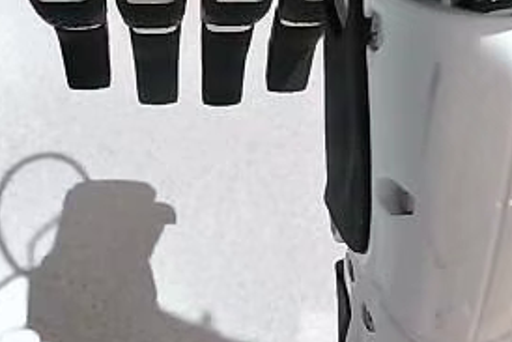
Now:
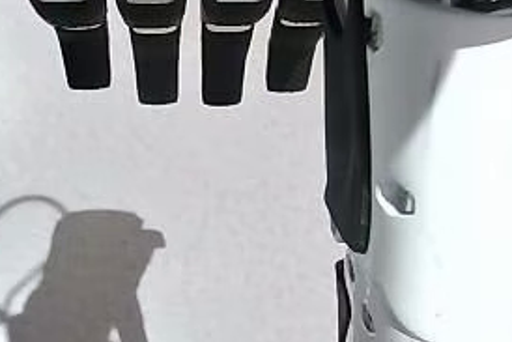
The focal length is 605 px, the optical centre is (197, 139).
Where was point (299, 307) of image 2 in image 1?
[332, 258]
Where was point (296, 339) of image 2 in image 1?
[329, 289]
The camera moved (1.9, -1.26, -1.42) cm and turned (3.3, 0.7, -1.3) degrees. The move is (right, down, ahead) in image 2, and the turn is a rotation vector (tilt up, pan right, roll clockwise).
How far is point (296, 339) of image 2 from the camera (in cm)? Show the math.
Same point in image 1: (329, 289)
Lens distortion: small
Without the rotation = (329, 289) rotated by (-3.3, -0.7, 1.3) degrees = (319, 329)
Shift in x = 319 − 296 = 23 px
Pixels from centre = 319 − 197 = 122 px
Depth = (focal length × move right − pixels from centre × move ahead) ÷ shift = (605 × 1.9 − 122 × (-1.42)) ÷ 23 = (1149.5 − (-173.24)) ÷ 23 = 1322.74 ÷ 23 = 57.5 cm
